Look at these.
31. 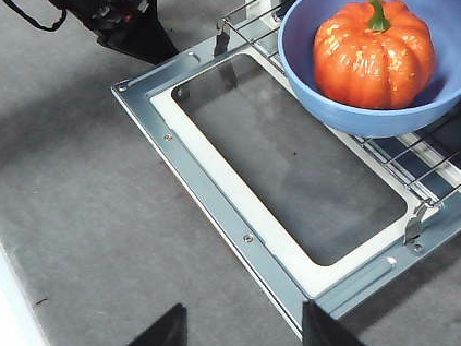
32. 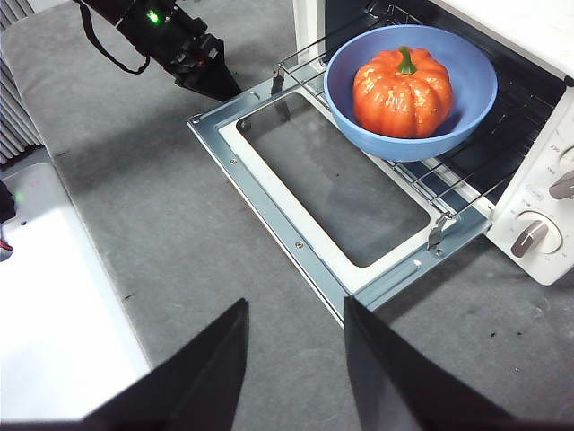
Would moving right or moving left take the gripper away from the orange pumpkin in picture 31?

left

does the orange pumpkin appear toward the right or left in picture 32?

right

